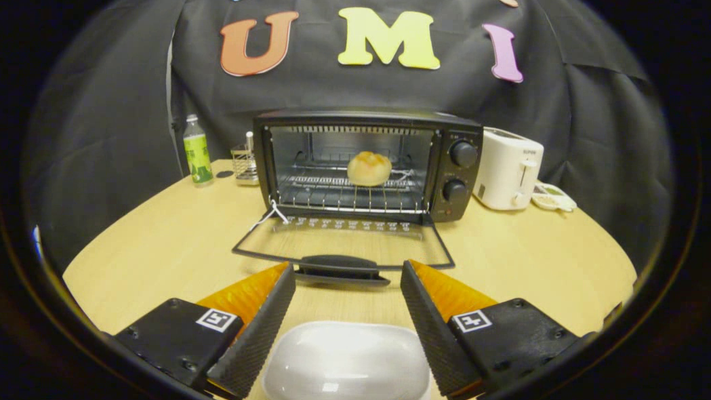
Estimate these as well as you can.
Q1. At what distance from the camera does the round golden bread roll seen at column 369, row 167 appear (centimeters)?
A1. It's 32.0 centimeters away.

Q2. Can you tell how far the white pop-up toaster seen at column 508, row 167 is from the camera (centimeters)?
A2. Looks like 33.9 centimeters.

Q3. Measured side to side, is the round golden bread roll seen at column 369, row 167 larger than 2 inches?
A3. yep

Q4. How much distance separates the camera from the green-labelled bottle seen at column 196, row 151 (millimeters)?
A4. Roughly 440 millimeters.

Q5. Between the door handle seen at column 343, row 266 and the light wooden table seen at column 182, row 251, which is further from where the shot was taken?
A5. The light wooden table sits farther back.

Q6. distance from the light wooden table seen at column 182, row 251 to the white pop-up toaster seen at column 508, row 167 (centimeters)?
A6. About 59.6 centimeters, straight-line.

